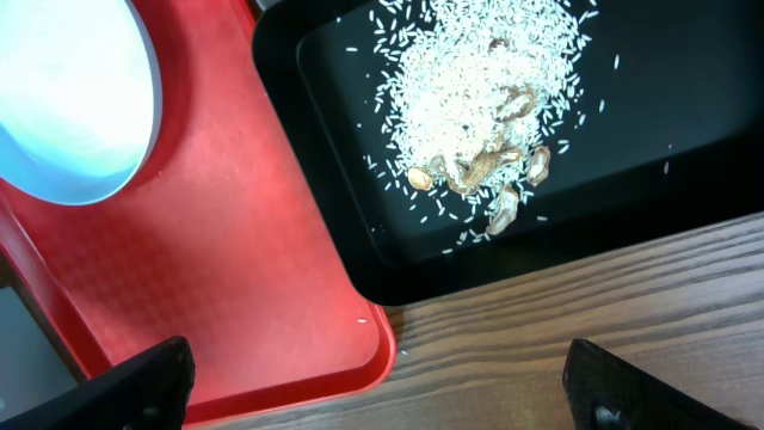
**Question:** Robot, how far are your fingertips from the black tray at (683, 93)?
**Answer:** The black tray at (683, 93) is 9.0 inches away.

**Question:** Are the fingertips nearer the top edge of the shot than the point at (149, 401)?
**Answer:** Yes.

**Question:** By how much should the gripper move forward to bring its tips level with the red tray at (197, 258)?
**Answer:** Something like 7.6 inches.

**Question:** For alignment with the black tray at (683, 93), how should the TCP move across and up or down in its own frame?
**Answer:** It's 6.6 inches right and 1.7 inches up.

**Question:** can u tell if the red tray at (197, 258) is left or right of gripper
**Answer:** That's left.

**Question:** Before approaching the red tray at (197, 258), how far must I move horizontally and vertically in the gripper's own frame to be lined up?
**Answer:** Shift 5.7 inches left and 3.5 inches down.

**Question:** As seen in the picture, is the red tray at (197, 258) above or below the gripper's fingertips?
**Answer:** In the picture, the red tray at (197, 258) is above the gripper's fingertips.

